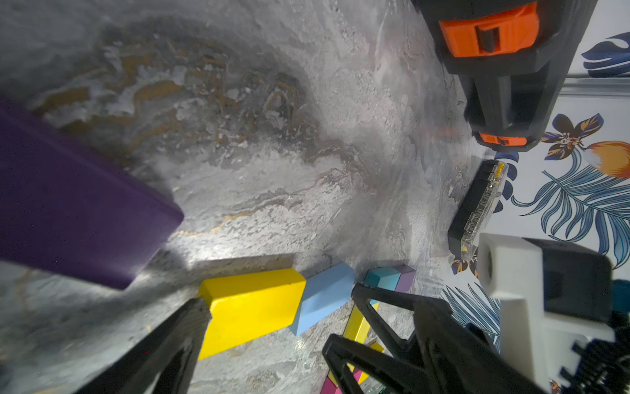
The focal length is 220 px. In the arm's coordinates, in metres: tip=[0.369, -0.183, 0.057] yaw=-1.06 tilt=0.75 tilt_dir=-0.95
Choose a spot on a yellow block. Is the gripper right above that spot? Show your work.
Yellow block: pixel (252, 301)
Spot straight below the gripper: (256, 258)
Gap right in the picture ≈ -0.010 m
Gap up in the picture ≈ -0.012 m
Picture right, in the arm's axes = (cos(yaw), sin(yaw)) = (cos(-1.06), sin(-1.06)) = (0.489, -0.872)
Picture up, in the arm's axes = (-sin(yaw), cos(yaw)) = (0.872, 0.489)
Move = gap right × picture right + gap up × picture up = -0.010 × (0.489, -0.872) + (-0.012) × (0.872, 0.489) = (-0.015, 0.003) m
Target = tip + move = (0.369, -0.183) + (-0.015, 0.003) = (0.354, -0.180) m
Distance to move = √((-0.015)² + 0.003²) = 0.015 m
Lined up (within 0.02 m)? 0.015 < 0.02, so yes
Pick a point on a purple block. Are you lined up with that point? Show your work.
Purple block: pixel (86, 223)
Spot straight below the gripper: (256, 258)
Gap right in the picture ≈ -0.056 m
Gap up in the picture ≈ 0.051 m
Picture right, in the arm's axes = (cos(yaw), sin(yaw)) = (cos(-1.06), sin(-1.06)) = (0.489, -0.872)
Picture up, in the arm's axes = (-sin(yaw), cos(yaw)) = (0.872, 0.489)
Move = gap right × picture right + gap up × picture up = -0.056 × (0.489, -0.872) + 0.051 × (0.872, 0.489) = (0.017, 0.074) m
Target = tip + move = (0.369, -0.183) + (0.017, 0.074) = (0.386, -0.109) m
Distance to move = √(0.017² + 0.074²) = 0.076 m
Lined up (within 0.02 m)? 0.076 ≥ 0.02, so no
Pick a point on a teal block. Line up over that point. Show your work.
Teal block: pixel (384, 276)
Spot straight below the gripper: (256, 258)
Gap right in the picture ≈ 0.134 m
Gap up in the picture ≈ -0.088 m
Picture right, in the arm's axes = (cos(yaw), sin(yaw)) = (cos(-1.06), sin(-1.06)) = (0.489, -0.872)
Picture up, in the arm's axes = (-sin(yaw), cos(yaw)) = (0.872, 0.489)
Move = gap right × picture right + gap up × picture up = 0.134 × (0.489, -0.872) + (-0.088) × (0.872, 0.489) = (-0.011, -0.160) m
Target = tip + move = (0.369, -0.183) + (-0.011, -0.160) = (0.358, -0.343) m
Distance to move = √((-0.011)² + (-0.160)²) = 0.160 m
Lined up to begin with (within 0.02 m)? 0.160 ≥ 0.02, so no
